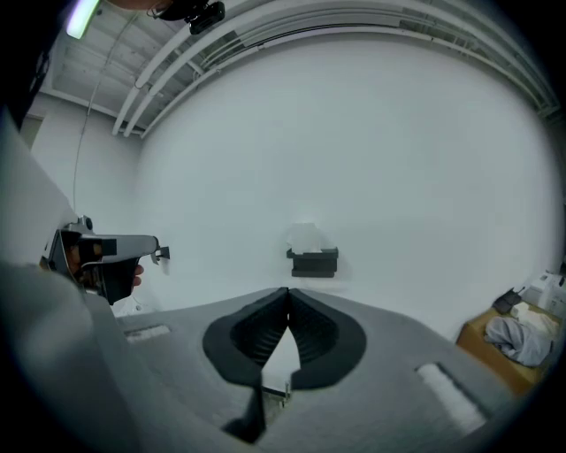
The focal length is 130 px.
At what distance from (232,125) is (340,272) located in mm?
922

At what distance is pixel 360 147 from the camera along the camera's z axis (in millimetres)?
437

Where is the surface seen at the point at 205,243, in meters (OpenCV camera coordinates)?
(-0.436, 0.112, 0.672)

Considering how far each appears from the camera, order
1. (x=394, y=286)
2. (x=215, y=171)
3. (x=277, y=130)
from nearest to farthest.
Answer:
(x=394, y=286) < (x=277, y=130) < (x=215, y=171)

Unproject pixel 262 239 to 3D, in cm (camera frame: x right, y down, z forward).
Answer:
(-9.4, 6.7, 55.6)

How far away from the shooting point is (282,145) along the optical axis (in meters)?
0.538

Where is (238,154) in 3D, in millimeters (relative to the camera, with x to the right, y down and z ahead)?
(-234, -350, 614)

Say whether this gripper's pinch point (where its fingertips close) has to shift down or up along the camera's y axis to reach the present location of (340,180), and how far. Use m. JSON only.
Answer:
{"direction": "up", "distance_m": 0.214}

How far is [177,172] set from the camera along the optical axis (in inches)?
31.68

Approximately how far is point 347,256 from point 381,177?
317mm

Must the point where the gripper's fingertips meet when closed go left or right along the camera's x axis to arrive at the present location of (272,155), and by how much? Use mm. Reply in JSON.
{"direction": "left", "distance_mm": 45}

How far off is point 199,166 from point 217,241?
48.5 cm

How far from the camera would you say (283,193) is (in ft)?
1.741

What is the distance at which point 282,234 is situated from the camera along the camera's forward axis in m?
0.528

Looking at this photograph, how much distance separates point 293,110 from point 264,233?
59.8 cm

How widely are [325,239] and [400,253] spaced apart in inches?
11.23

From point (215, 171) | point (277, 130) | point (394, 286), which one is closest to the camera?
point (394, 286)

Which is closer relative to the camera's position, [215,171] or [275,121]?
[275,121]

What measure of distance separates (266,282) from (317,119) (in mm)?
745

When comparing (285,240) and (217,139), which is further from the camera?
(217,139)

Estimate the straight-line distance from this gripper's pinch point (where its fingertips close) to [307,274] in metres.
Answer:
0.382

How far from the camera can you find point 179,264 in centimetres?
77.2

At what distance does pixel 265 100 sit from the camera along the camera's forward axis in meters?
0.579

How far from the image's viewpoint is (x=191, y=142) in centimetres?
76.9

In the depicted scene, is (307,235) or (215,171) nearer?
(307,235)

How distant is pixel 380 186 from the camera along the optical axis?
41.4cm

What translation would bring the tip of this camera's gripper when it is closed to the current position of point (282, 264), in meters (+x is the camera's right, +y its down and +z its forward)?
(-0.001, 0.115, 0.419)
